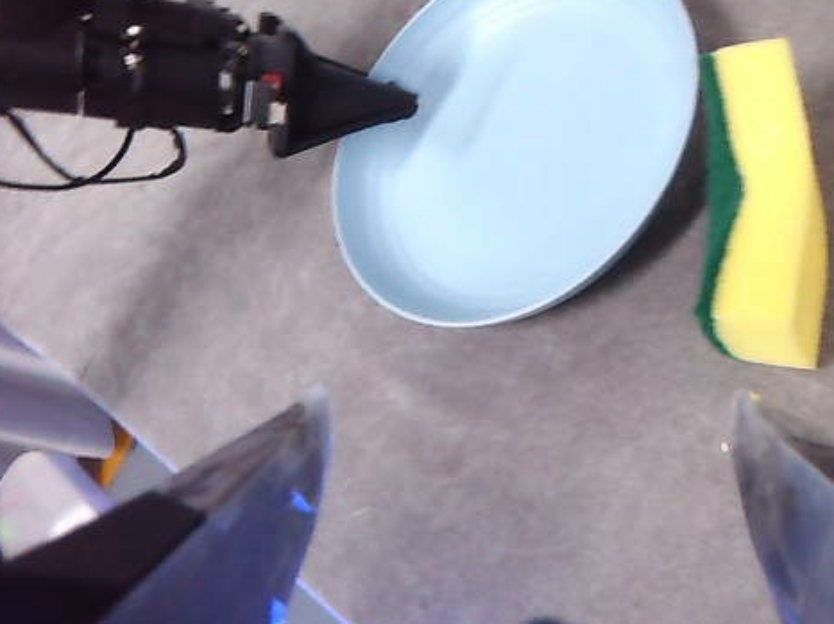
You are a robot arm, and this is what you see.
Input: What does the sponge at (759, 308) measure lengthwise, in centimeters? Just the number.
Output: 10.9
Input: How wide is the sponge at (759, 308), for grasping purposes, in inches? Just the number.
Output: 1.4
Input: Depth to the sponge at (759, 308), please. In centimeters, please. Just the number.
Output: 24.6
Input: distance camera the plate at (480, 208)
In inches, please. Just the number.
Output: 15.7
